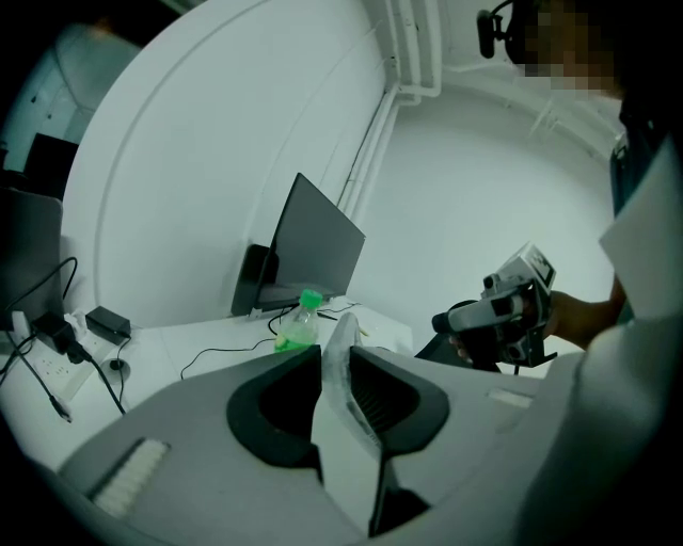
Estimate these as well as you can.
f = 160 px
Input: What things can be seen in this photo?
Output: There is a monitor, a plastic bottle with a green cap, a power strip with plugs and cables, black adapters, a white table, pipes along the ceiling, and a person holding a handheld device.
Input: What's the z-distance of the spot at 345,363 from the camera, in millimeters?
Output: around 104 mm
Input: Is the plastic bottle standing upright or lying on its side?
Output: The bottle is standing upright.
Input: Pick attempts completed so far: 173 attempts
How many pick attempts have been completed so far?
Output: So far, 173 pick attempts have been completed.
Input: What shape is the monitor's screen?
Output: Flat and rectangular
